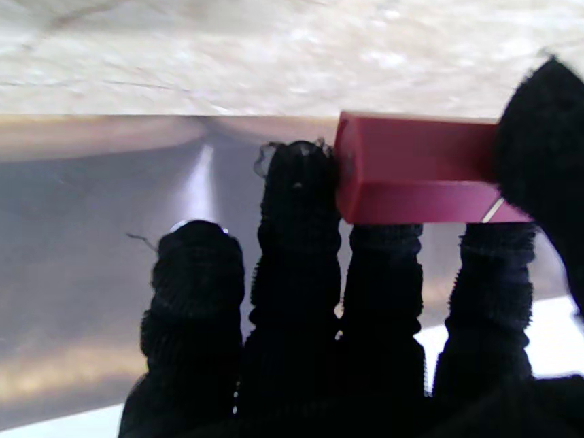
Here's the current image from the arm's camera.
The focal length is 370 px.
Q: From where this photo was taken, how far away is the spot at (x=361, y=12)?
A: 195mm
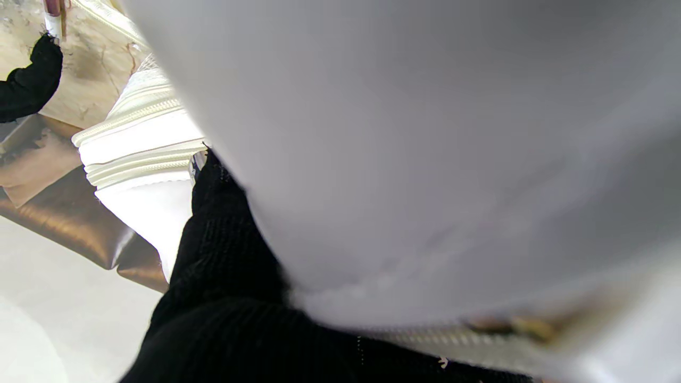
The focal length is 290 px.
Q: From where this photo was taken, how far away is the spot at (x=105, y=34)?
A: 294mm
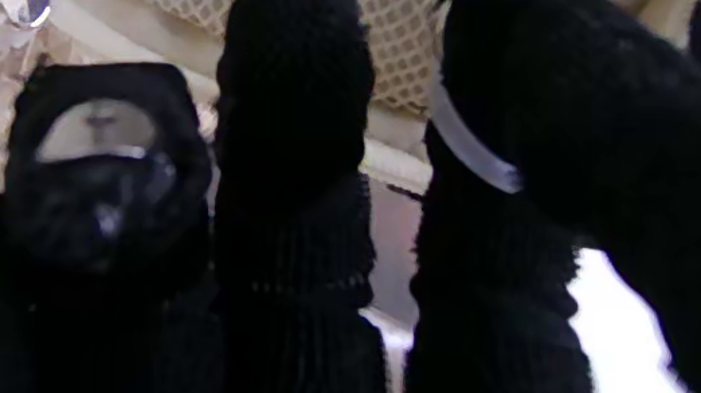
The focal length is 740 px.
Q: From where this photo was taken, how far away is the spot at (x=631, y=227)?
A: 74mm
